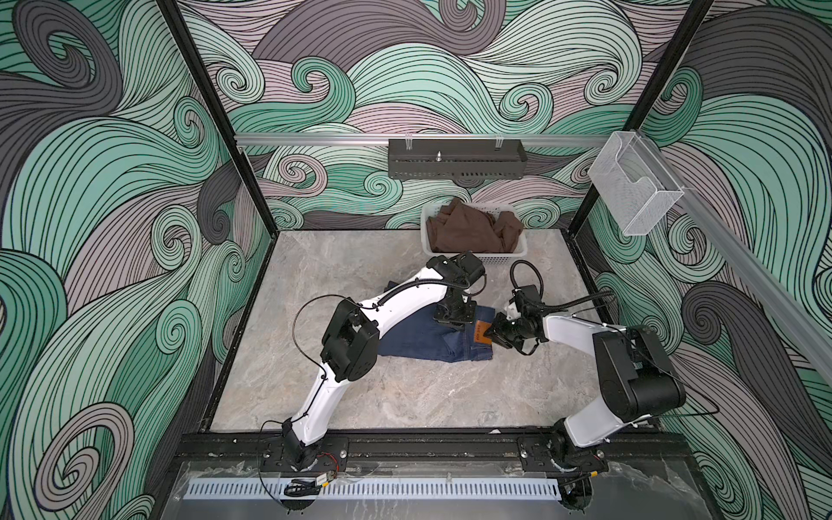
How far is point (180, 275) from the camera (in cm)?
78.6
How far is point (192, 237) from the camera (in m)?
0.82
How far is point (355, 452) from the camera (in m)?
0.76
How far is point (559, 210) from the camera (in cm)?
124.2
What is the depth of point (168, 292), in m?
0.75
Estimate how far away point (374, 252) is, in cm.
117.7
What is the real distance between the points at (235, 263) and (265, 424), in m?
0.53
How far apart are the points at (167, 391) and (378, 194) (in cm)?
83.0
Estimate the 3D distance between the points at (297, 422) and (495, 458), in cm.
47.3
